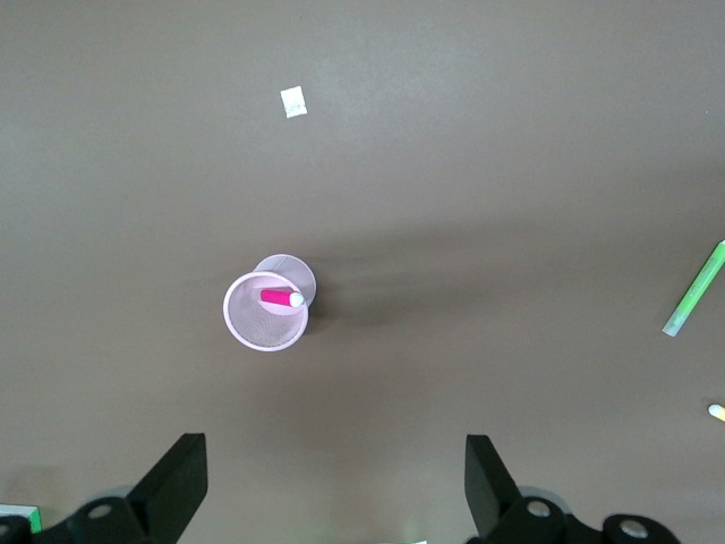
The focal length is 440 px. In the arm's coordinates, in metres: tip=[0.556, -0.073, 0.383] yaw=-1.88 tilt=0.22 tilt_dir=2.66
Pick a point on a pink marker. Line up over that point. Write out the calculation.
Pink marker: at (292, 299)
Spot straight below the gripper: (369, 231)
Gap right in the image: about -0.076 m
Gap up in the image: about -0.047 m
Image right, in the arm's axes = (cos(yaw), sin(yaw)) = (cos(-1.88), sin(-1.88)) = (-0.304, -0.953)
Image up, in the arm's axes = (-sin(yaw), cos(yaw)) = (0.953, -0.304)
Move = gap right * image right + gap up * image up = -0.076 * (-0.304, -0.953) + (-0.047) * (0.953, -0.304) = (-0.022, 0.087) m
Target = tip + move = (0.556, -0.073) + (-0.022, 0.087) = (0.534, 0.014) m
Distance to move = sqrt((-0.022)^2 + 0.087^2) = 0.090 m
Already lined up (within 0.02 m)? 0.090 >= 0.02, so no
